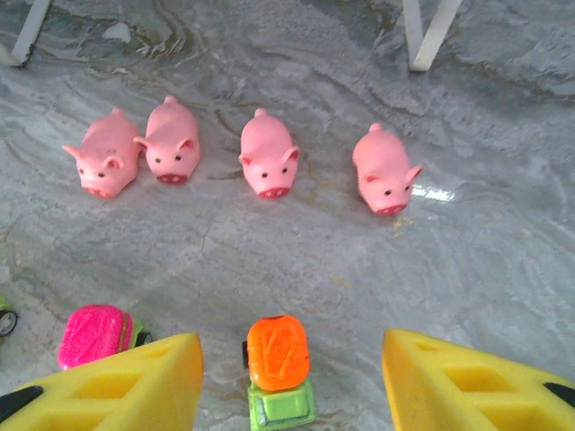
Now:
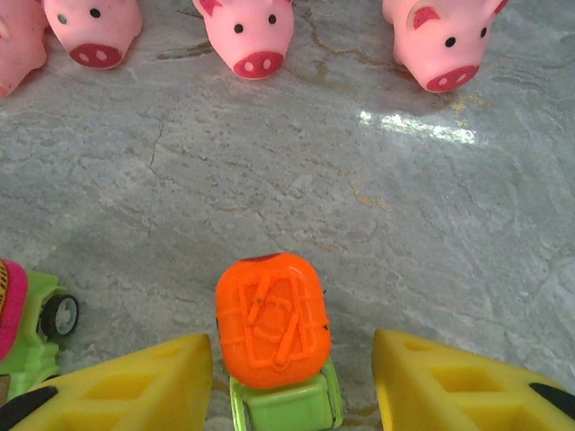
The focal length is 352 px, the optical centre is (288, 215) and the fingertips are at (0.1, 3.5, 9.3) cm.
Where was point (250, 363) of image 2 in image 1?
[265, 375]
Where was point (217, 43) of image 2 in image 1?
[250, 181]
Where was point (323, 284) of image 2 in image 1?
[307, 333]
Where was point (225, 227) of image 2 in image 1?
[247, 294]
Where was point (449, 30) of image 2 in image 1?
[387, 187]
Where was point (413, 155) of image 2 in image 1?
[367, 254]
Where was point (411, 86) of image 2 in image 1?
[368, 209]
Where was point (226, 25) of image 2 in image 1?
[257, 173]
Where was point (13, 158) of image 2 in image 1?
[111, 239]
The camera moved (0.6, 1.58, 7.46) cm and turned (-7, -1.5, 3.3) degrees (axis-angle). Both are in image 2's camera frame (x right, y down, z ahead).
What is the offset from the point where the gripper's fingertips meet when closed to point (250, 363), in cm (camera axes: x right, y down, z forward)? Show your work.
Match in image 1: (265, 375)
Lens distortion: small
Corrected for the turn = (265, 375) rotated by (7, 1.5, -3.3) degrees = (283, 326)
Disparity in y = 326 − 363 = -37 px
Pixels from centre = 326 − 215 = 111 px
Depth = (focal length × move down − pixels from centre × move ahead) / disparity = (352 × 1.58 − 111 × 7.46) / (-37) = (556.16 − 828.06) / (-37) = -271.9 / (-37) = 7.3 cm
Right of the camera = (x − centre x) × depth / focal length = (250 − 288) × 7.3 / 352 = -0.8 cm
Down from the camera = (y − centre y) × depth / focal length = (363 − 215) × 7.3 / 352 = 3.1 cm
Offset = (right, down, depth) − fingertips = (-0.8, 3.1, 7.3) − (0.1, 3.5, 9.3) = (-0.9, -0.4, -2.0) cm
If I closed now, would that point be between the fingertips? maybe
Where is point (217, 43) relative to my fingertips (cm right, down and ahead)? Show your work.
Match in image 1: (250, 181)
Lens distortion: small
Corrected for the turn = (250, 181) rotated by (7, 1.5, -3.3) degrees = (255, 139)
Disparity in y = 139 − 43 = 96 px
Pixels from centre = 139 − 215 = -76 px
Depth = (focal length × move down − pixels from centre × move ahead) / disparity = (352 × 1.58 − (-76) × 7.46) / 96 = (556.16 − (-566.96)) / 96 = 1123.12 / 96 = 11.7 cm
Right of the camera = (x − centre x) × depth / focal length = (217 − 288) × 11.7 / 352 = -2.4 cm
Down from the camera = (y − centre y) × depth / focal length = (43 − 215) × 11.7 / 352 = -5.7 cm
Offset = (right, down, depth) − fingertips = (-2.4, -5.7, 11.7) − (0.1, 3.5, 9.3) = (-2.5, -9.2, 2.4) cm
If I closed now, would that point be between the fingertips? no
